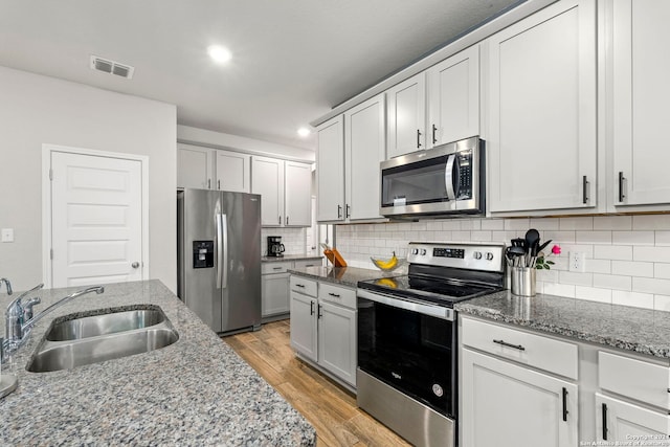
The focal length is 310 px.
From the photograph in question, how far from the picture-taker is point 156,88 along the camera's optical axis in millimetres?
3018

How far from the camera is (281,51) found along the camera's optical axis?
2395mm

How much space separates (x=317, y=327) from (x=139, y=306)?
1.46 m

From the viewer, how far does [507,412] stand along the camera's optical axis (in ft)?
4.65

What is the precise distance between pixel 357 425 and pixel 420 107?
2.19 m

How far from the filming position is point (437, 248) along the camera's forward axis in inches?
91.4

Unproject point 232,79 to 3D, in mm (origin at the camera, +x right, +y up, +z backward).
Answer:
(-918, 1300, -2818)

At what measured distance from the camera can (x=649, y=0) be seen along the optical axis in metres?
1.29

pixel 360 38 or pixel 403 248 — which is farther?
pixel 403 248

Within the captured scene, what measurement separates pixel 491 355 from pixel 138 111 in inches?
146

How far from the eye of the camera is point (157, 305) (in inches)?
62.2

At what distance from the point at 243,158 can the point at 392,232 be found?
2576mm

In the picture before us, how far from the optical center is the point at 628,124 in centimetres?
133

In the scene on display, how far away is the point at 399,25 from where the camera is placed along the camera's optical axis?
2088 mm

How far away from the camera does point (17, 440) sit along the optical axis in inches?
22.7

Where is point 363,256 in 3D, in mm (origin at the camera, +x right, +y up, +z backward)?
(289, -336, -3141)

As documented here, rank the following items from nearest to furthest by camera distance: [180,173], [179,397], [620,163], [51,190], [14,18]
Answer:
[179,397], [620,163], [14,18], [51,190], [180,173]

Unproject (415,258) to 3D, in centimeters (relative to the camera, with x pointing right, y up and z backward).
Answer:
(62, -27, -244)

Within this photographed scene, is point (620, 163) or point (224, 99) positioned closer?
point (620, 163)

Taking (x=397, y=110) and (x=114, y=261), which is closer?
(x=397, y=110)

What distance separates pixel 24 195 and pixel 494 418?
3.79 meters

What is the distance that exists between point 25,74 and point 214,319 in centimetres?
287

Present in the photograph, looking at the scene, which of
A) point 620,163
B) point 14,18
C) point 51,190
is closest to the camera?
point 620,163
